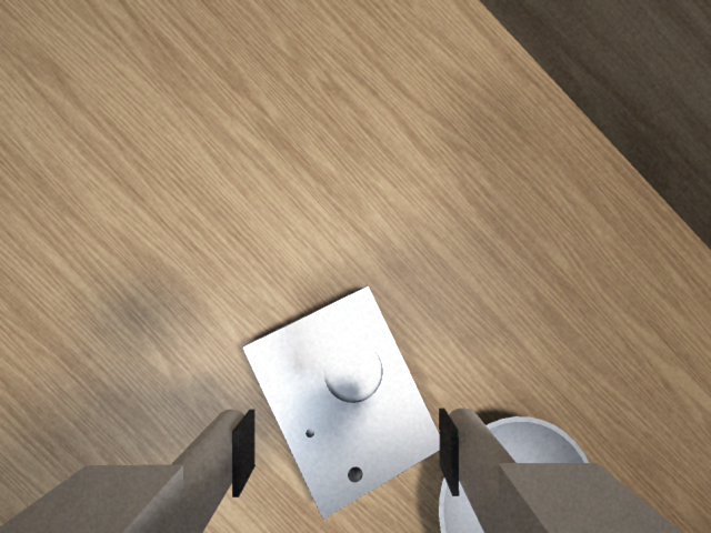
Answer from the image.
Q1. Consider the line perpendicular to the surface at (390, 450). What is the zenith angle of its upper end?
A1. 0°

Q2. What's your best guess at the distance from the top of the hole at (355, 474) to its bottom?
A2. 1.6 centimetres

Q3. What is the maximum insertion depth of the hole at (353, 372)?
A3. 0.4 centimetres

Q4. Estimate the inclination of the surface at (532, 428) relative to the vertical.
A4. 37°

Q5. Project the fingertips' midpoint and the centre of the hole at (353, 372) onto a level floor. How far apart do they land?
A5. 1.7 centimetres

